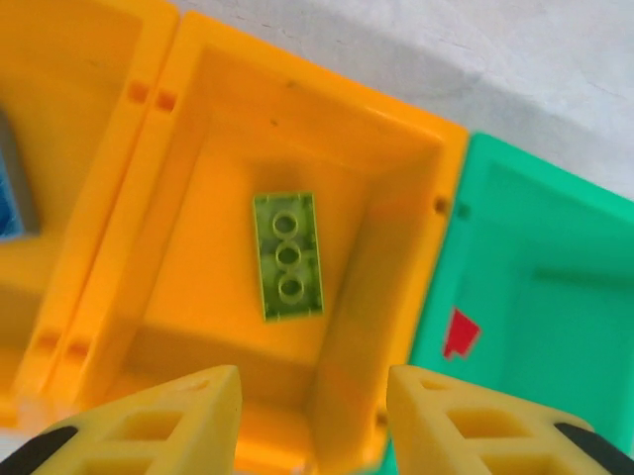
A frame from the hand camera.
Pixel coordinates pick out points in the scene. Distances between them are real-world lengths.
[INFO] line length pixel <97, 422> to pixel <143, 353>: 15 centimetres
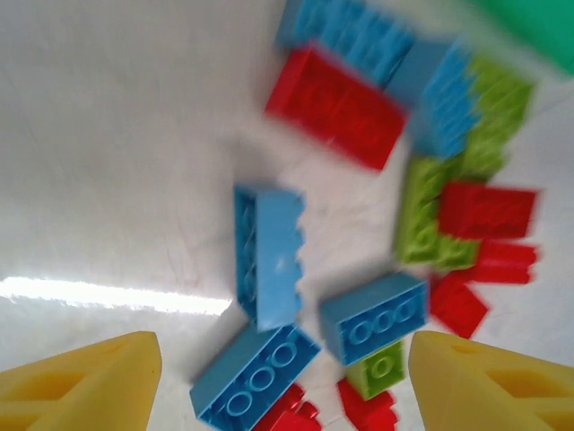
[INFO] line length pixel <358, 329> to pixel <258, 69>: 15 centimetres
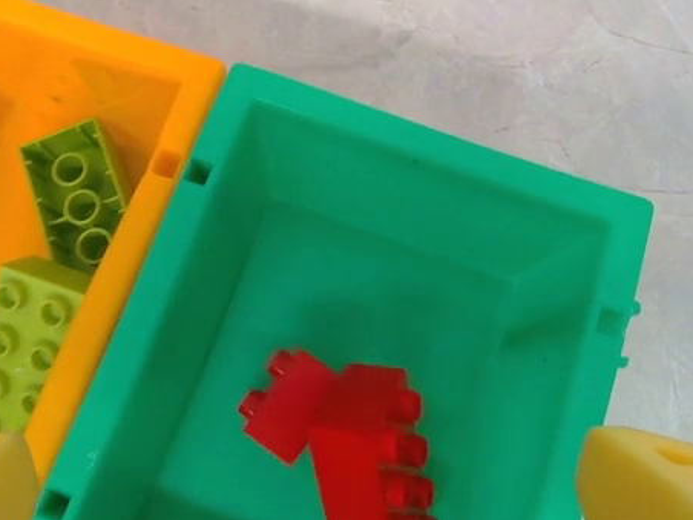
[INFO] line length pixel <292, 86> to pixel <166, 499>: 15 centimetres
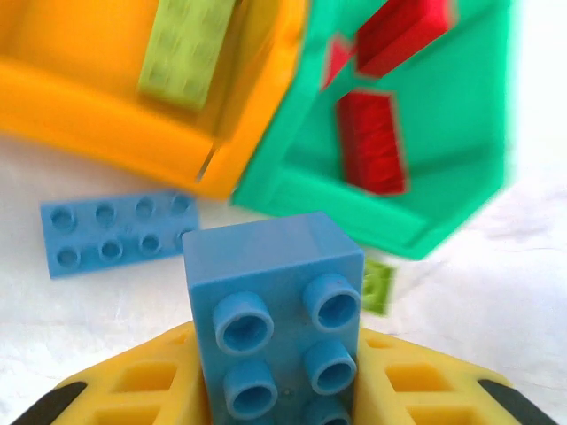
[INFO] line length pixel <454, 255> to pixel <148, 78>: 23 centimetres
